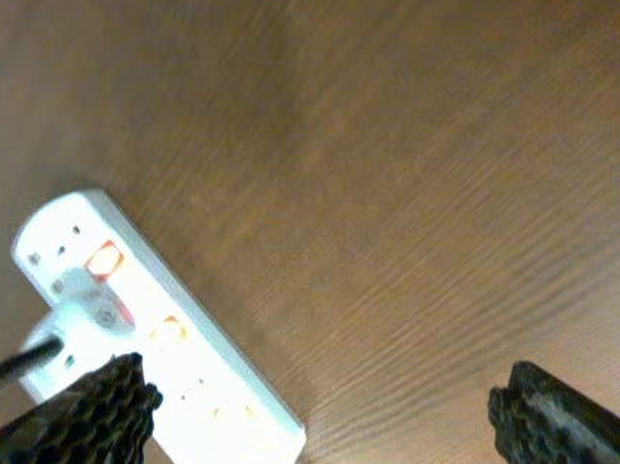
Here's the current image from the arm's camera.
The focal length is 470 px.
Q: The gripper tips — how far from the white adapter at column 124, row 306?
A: Close to 19.5 centimeters.
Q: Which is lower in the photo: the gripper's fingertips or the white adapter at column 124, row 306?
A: The gripper's fingertips are lower in the photo.
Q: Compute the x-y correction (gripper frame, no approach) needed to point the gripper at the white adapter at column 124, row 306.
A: Move 11.1 centimeters left and 8.3 centimeters down.
